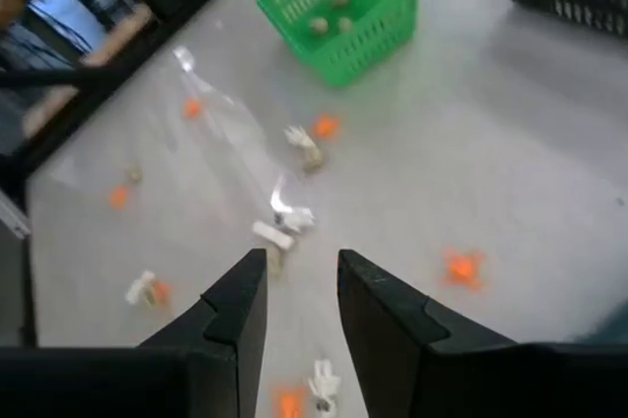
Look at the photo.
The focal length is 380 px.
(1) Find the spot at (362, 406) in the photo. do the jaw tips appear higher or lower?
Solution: higher
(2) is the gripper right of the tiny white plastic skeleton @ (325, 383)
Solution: no
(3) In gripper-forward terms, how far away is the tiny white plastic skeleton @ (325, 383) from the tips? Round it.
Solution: 9 cm
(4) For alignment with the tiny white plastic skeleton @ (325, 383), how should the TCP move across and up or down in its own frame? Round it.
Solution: right 2 cm, down 14 cm
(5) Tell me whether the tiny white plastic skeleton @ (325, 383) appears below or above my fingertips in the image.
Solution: below
